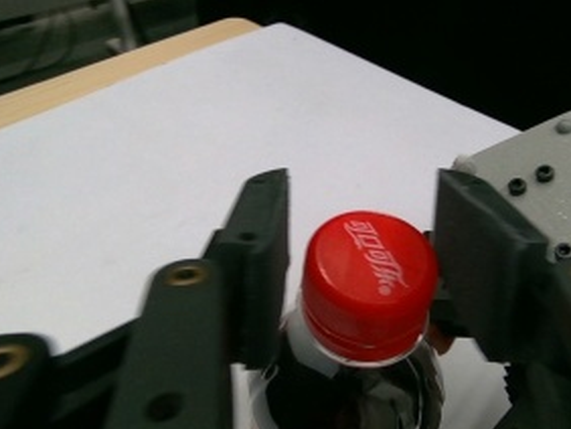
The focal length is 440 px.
<question>Could a parallel gripper set to 1.1 centimetres close around the red cap?</question>
<answer>nope</answer>
<question>What's the distance from my viewpoint to the bottle (cm)? Roughly is fine.</question>
<answer>10 centimetres</answer>
